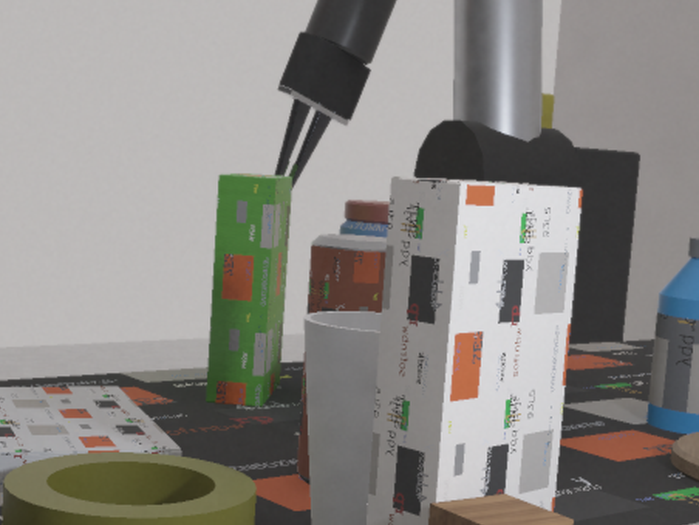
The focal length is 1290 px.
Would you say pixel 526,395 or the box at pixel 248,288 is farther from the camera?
The box at pixel 248,288.
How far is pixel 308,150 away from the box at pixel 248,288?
47 cm.
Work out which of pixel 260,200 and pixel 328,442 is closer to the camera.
Pixel 328,442.
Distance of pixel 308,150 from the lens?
134 cm.
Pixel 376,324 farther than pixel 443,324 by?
11 cm.
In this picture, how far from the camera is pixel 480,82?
101 cm.
